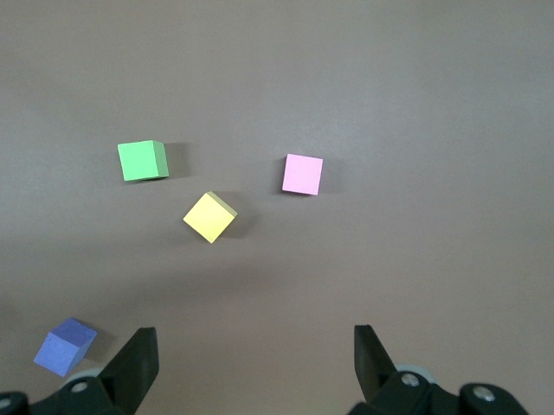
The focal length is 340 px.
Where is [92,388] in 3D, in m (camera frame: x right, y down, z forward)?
(-0.058, 0.055, 0.102)

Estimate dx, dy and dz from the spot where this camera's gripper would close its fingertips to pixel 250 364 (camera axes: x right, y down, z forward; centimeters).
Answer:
(-4.5, 24.5, 48.8)

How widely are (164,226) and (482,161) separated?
23.37 inches

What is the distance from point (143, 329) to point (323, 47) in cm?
56.7

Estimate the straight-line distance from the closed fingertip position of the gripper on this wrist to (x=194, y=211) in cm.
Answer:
41.7

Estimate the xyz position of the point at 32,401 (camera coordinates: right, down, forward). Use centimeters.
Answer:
(-49.0, 38.3, 66.0)

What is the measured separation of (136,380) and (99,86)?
0.604m

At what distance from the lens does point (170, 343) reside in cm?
64.7

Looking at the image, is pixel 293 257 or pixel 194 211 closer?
pixel 194 211

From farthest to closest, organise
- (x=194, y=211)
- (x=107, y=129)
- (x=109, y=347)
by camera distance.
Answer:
(x=109, y=347)
(x=107, y=129)
(x=194, y=211)

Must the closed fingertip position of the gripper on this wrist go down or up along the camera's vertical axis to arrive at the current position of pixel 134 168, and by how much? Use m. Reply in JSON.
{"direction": "up", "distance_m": 0.127}

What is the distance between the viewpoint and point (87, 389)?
0.332 feet

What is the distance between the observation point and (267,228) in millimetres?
621

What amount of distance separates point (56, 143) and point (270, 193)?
15.66 inches

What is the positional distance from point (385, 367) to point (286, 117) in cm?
53.1

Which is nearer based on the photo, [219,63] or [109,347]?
[219,63]

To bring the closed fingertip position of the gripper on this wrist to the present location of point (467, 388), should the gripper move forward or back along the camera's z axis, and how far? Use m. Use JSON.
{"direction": "back", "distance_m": 0.065}

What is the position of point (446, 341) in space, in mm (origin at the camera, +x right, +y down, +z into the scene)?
(324, 257, 644)

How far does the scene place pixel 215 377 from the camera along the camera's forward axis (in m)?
0.655

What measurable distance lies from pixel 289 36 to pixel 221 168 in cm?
25.9

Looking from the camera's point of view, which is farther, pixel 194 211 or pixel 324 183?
pixel 324 183

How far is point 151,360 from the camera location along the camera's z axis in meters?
0.142

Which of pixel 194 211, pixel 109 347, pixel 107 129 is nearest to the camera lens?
pixel 194 211

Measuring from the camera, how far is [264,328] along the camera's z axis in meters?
0.643

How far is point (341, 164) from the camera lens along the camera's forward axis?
1.992 feet

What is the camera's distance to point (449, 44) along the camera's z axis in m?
0.579

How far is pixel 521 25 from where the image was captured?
0.575m
